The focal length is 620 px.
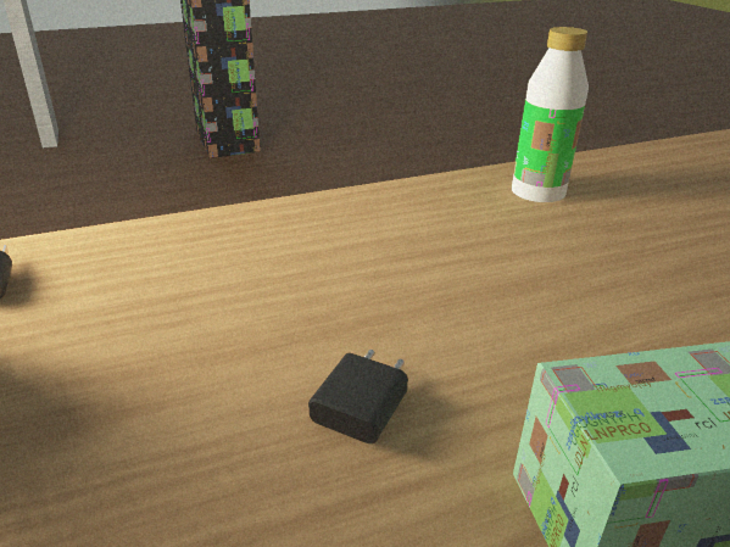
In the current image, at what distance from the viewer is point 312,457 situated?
318mm

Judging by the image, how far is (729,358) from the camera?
279mm

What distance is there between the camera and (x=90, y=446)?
0.320 m

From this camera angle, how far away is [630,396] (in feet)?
0.843

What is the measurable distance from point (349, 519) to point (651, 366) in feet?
0.496

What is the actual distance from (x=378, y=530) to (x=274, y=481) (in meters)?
0.056

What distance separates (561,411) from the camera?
0.257m

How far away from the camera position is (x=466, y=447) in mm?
327

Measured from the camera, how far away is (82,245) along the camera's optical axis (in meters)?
0.492

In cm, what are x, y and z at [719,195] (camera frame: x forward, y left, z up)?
(59.5, -33.3, 7.3)

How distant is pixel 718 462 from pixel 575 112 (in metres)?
0.370

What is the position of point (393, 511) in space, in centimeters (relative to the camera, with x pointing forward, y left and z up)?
(29.3, -1.3, -11.2)

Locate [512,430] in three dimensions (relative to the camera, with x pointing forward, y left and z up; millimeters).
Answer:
(338, -79, -85)

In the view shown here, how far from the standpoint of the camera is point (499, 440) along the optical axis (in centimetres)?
33.2

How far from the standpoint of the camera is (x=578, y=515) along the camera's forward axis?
0.822 ft
